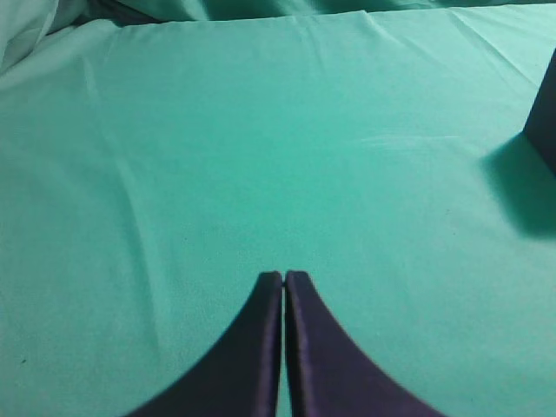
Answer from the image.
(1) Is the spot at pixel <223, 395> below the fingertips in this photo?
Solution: yes
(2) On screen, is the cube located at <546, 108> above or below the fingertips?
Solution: above
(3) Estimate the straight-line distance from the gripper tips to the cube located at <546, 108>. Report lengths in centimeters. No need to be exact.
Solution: 33 centimeters
